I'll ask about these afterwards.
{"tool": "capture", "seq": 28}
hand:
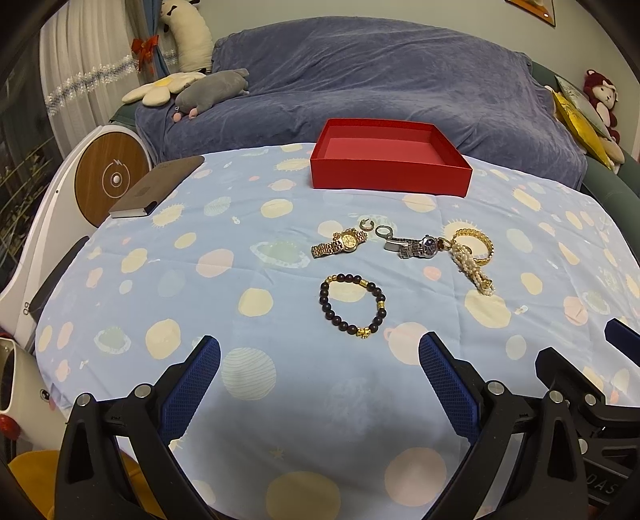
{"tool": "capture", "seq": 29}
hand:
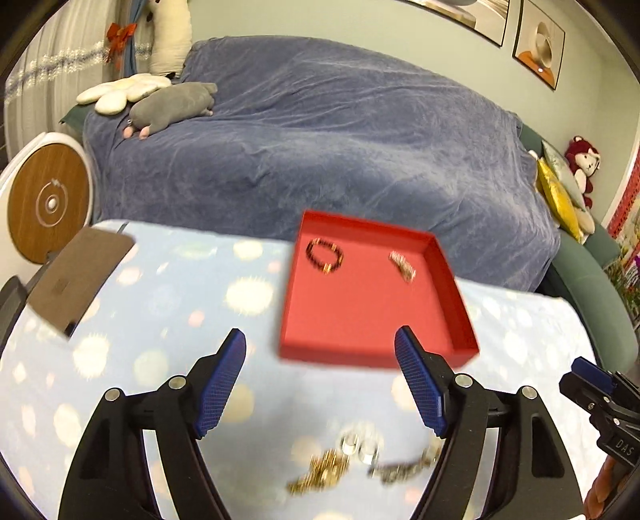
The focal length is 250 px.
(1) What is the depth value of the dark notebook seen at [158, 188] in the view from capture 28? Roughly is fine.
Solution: Around 397 mm.
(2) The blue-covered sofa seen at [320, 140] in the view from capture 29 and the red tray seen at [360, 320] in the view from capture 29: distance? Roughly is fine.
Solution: Straight line: 736 mm.
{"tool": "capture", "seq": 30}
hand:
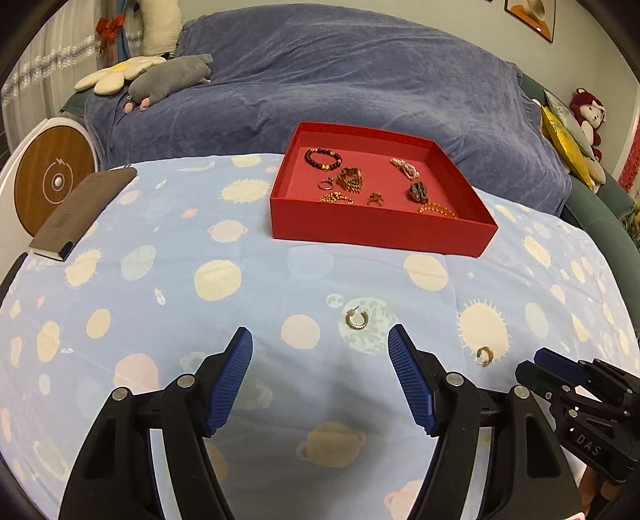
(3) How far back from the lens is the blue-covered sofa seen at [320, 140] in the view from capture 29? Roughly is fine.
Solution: Roughly 821 mm from the viewpoint.
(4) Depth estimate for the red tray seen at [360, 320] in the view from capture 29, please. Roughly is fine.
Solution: The depth is 321 mm.
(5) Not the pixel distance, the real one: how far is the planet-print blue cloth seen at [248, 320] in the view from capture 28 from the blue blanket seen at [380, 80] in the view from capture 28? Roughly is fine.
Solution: Approximately 1244 mm.
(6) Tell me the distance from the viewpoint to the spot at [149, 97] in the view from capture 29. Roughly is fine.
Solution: Somewhere near 635 mm.
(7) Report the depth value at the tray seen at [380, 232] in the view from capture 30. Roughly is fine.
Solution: It's about 232 mm away.
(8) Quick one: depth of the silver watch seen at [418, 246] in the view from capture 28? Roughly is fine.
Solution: About 250 mm.
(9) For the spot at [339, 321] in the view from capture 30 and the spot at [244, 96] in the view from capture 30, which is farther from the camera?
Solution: I think the spot at [244, 96] in the view from capture 30.
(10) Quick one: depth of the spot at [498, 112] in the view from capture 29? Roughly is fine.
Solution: 998 mm or so.
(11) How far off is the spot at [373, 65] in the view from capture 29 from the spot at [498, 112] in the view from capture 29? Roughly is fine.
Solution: approx 832 mm
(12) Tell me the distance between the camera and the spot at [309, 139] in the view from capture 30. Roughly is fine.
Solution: About 379 mm.
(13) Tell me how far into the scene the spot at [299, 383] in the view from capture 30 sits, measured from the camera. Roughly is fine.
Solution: Close to 158 mm.
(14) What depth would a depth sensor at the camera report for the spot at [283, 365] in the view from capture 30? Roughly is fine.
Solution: The camera is 165 mm from the spot at [283, 365] in the view from capture 30.
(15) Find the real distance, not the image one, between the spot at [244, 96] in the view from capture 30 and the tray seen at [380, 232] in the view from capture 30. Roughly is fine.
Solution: Straight line: 776 mm.
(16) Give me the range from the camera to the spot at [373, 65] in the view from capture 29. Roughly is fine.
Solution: That's 911 mm.
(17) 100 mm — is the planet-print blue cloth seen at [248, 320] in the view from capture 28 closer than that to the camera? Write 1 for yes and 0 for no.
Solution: 0
